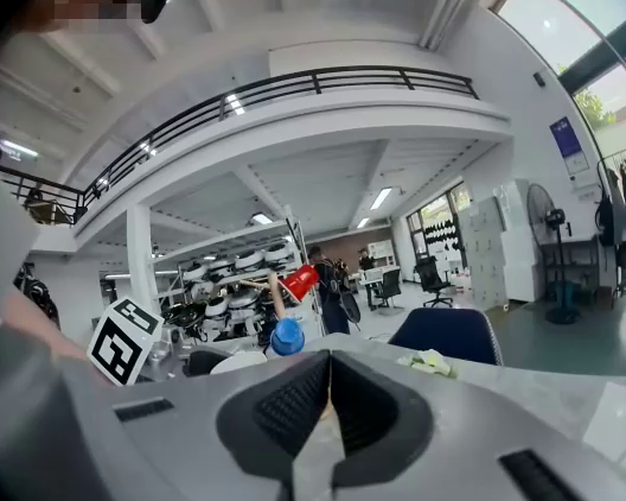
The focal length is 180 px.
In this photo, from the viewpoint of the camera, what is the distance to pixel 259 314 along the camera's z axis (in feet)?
5.574

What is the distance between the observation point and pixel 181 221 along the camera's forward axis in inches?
132.51

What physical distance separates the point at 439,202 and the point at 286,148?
4.319 meters

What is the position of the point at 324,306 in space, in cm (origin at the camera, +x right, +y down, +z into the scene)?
(14.1, 74.9, 228.9)

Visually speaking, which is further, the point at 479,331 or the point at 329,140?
the point at 329,140

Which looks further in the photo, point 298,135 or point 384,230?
point 384,230

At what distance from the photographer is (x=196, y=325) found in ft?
5.529

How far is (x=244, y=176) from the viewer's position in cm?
225.6

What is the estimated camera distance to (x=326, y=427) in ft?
0.892

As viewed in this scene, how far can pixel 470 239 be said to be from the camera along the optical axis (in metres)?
2.474

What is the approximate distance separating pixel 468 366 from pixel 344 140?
2.132 m

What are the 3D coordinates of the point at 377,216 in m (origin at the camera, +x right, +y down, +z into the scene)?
(1.841, -0.995, 4.874)

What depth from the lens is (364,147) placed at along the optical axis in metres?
2.373

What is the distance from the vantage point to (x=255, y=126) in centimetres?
171.2

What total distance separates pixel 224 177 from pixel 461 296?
4.949m

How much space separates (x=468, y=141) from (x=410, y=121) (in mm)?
1788

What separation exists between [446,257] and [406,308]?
78.56 inches

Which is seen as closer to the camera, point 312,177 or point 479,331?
point 479,331

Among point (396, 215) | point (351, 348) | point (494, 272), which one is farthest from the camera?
point (396, 215)

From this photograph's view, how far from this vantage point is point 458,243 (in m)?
3.610

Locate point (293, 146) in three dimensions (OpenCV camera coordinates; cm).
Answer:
(-22.7, -110.5, 177.9)

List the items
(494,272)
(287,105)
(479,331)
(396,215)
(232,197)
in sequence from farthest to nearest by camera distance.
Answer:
(396,215)
(232,197)
(494,272)
(287,105)
(479,331)

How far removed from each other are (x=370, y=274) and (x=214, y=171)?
382.5 cm
